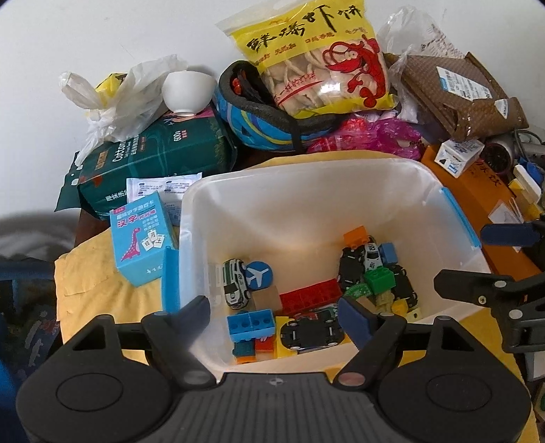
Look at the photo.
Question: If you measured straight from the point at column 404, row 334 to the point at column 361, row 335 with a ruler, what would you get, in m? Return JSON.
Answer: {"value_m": 0.025}

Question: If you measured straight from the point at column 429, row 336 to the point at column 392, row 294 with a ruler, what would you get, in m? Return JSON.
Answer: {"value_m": 0.253}

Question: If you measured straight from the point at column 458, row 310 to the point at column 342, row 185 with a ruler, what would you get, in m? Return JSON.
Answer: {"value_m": 0.181}

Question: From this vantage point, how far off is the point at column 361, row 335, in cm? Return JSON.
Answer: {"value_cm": 10.3}

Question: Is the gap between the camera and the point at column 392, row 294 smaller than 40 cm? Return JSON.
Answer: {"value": true}

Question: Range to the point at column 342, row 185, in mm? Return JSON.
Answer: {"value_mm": 286}

